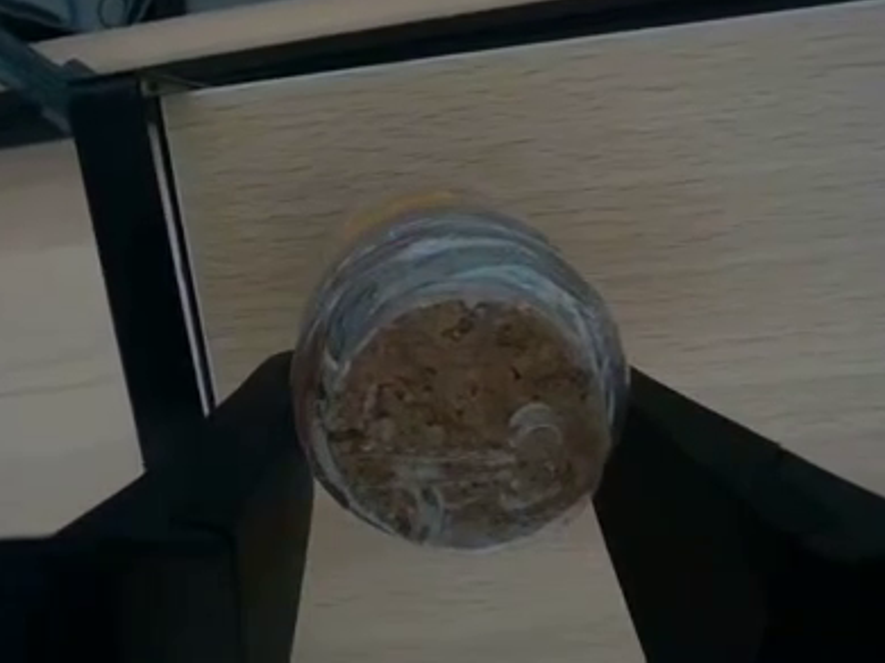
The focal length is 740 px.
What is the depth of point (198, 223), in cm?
14.3
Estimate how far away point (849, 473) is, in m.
0.153
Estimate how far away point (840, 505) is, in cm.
6.3
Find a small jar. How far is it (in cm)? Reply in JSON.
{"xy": [459, 371], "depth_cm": 8.2}
